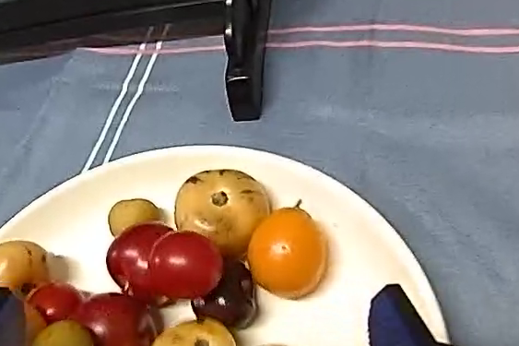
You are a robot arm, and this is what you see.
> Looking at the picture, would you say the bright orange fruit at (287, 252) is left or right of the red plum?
right
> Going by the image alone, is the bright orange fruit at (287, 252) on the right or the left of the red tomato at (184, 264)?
right
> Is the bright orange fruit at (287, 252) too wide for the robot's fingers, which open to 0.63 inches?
yes
